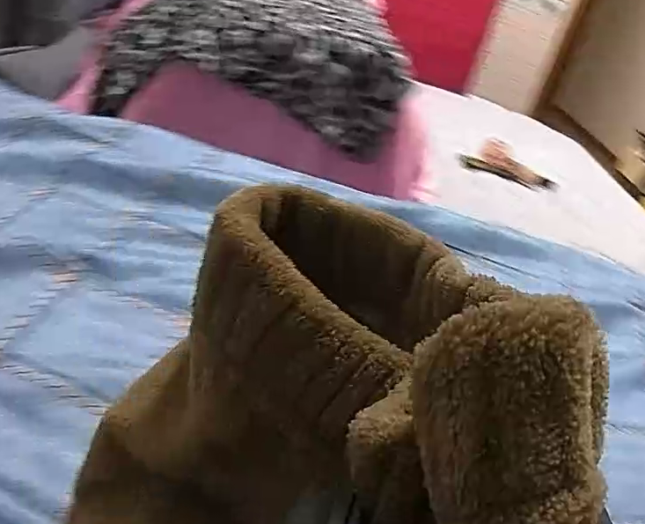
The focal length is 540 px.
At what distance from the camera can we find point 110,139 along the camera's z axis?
0.681 meters

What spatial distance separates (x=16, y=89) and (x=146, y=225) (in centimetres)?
73.4

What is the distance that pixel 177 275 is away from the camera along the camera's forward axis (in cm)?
53.9

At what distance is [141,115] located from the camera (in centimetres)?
99.1

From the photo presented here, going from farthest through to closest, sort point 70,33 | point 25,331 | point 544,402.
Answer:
point 70,33 > point 25,331 > point 544,402

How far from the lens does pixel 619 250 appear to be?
139.5cm

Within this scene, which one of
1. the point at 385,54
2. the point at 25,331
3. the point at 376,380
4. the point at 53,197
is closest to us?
the point at 376,380

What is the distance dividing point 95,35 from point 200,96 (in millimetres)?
578

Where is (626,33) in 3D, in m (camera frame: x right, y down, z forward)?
(2.783, -2.321, 4.321)

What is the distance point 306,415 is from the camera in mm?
107

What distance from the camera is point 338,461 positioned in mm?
104

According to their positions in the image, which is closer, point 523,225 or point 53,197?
point 53,197

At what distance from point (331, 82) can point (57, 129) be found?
541mm

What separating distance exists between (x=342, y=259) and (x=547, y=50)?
13.243 ft

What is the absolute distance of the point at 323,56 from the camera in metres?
1.011

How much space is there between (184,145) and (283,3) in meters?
0.550

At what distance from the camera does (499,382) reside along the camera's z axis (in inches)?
2.51

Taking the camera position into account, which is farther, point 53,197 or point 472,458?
point 53,197

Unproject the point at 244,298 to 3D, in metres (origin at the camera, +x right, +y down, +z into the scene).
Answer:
(-0.017, 0.008, 0.115)

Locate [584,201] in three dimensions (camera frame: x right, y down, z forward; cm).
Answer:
(88.1, -22.3, 169.1)

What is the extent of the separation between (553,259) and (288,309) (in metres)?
0.696

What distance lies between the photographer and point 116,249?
0.538 meters

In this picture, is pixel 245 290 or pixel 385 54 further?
pixel 385 54
